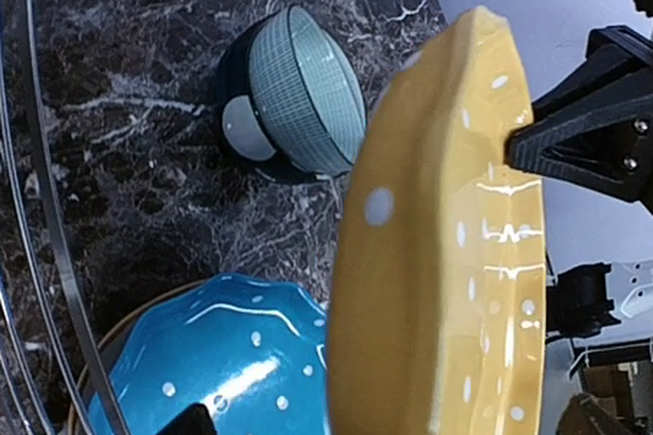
> Hey, the gripper's getting a bit close to the blue plate @ column 234, row 346 — which way should it scoot sideways to back off?
Right.
> Relative to the blue plate @ column 234, row 346, how far left/right, up/down and forward/back is the yellow dotted plate @ column 437, row 312, using the camera's directions? (in centimeters)
8.8 centimeters right, 7.8 centimeters up, 18.7 centimeters back.
